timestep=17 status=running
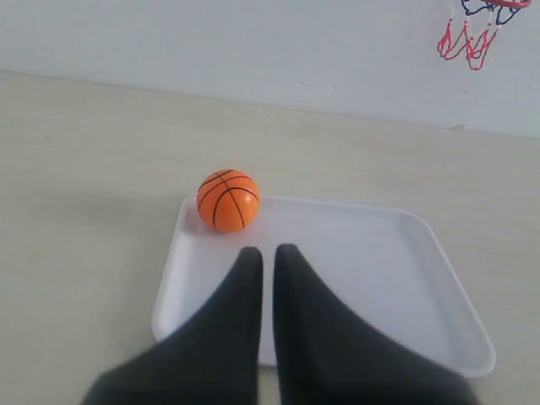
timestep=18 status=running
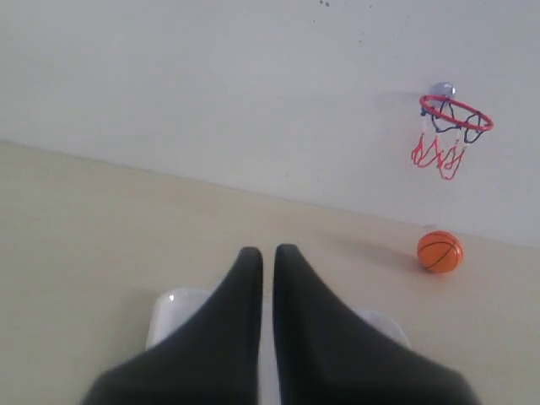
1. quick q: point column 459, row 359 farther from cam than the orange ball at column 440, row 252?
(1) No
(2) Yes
(1)
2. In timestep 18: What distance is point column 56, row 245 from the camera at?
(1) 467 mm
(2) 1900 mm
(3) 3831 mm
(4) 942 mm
(1)
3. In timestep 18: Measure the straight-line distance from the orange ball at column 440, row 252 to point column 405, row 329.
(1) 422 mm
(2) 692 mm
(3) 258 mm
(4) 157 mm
(4)
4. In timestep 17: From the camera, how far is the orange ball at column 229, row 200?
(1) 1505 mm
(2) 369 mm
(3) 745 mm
(2)
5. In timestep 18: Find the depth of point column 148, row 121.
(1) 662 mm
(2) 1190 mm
(1)
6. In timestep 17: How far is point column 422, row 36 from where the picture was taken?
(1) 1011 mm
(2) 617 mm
(2)
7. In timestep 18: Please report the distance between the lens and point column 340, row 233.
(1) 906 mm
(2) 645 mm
(2)
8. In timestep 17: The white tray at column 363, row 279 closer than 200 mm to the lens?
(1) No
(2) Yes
(1)
